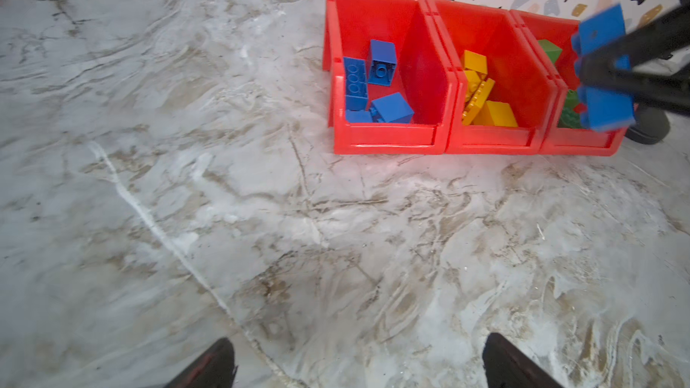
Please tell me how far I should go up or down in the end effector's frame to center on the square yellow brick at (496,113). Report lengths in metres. For the arm to point straight at the square yellow brick at (496,113), its up/down shift in the gripper's frame is 0.047 metres up.
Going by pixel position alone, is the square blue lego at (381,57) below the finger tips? No.
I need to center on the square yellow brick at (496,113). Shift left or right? Compared with the jaws, the square yellow brick at (496,113) is off to the right.
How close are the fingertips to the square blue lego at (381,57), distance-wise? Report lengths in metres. The distance separating the square blue lego at (381,57) from the fingertips is 0.315 metres.
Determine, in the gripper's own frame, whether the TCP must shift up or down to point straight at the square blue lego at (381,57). For pointing at the square blue lego at (381,57), the required vertical shift in the gripper's own frame is up.
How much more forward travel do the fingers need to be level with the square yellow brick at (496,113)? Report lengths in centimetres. Along the tool axis, the square yellow brick at (496,113) sits beyond the tool tip by 25.9 centimetres.
